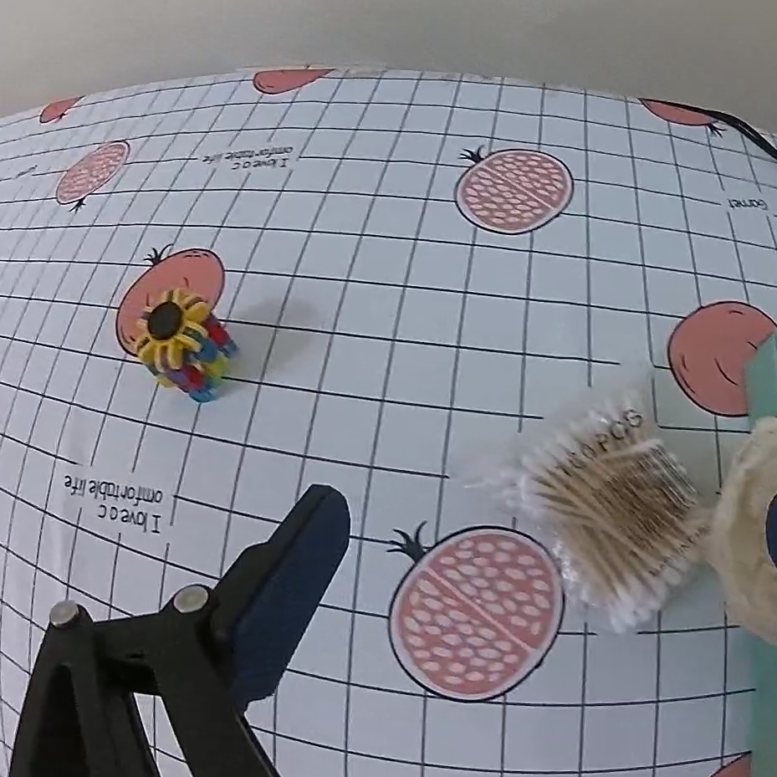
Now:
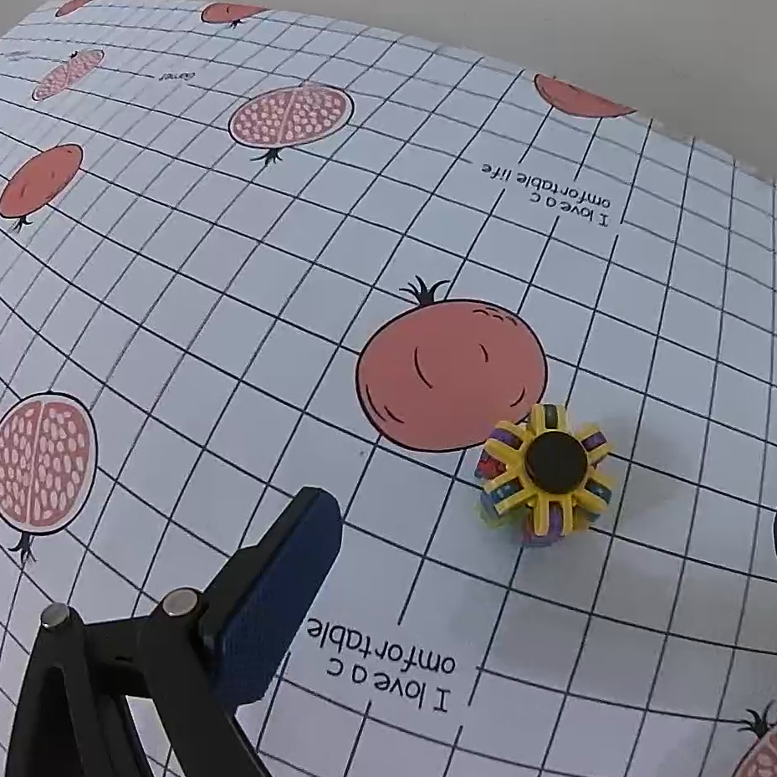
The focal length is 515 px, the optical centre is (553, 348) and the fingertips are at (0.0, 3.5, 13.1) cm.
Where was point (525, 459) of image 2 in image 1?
[148, 325]
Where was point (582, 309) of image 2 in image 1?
[254, 230]
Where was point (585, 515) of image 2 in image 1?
[186, 353]
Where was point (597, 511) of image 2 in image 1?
[195, 350]
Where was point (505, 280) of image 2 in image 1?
[205, 230]
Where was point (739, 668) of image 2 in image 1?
[378, 484]
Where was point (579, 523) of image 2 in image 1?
[181, 359]
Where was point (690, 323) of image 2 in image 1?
[342, 213]
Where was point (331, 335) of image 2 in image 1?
[104, 303]
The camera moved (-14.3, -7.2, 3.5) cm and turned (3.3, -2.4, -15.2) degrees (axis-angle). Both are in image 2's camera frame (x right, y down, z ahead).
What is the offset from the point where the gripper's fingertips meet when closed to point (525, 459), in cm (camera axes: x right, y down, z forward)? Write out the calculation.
In image 1: (148, 325)
Lens distortion: too large to triangulate
Estimated depth ~ 13.4 cm
Right of the camera = (x - centre x) * depth / focal length = (525 - 553) * 13.4 / 515 = -0.7 cm
Down from the camera = (y - centre y) * depth / focal length = (459 - 348) * 13.4 / 515 = 2.9 cm
Offset = (right, down, depth) - fingertips = (-0.7, 2.9, 13.4) - (0.0, 3.5, 13.1) = (-0.7, -0.6, 0.3) cm
Between the fingers? yes
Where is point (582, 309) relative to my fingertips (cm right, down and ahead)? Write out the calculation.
In image 1: (254, 230)
Lens distortion: too large to triangulate
Estimated depth ~ 21.5 cm
Right of the camera = (x - centre x) * depth / focal length = (582 - 553) * 21.5 / 515 = 1.2 cm
Down from the camera = (y - centre y) * depth / focal length = (309 - 348) * 21.5 / 515 = -1.6 cm
Offset = (right, down, depth) - fingertips = (1.2, -1.6, 21.5) - (0.0, 3.5, 13.1) = (1.2, -5.1, 8.4) cm
Between the fingers? no
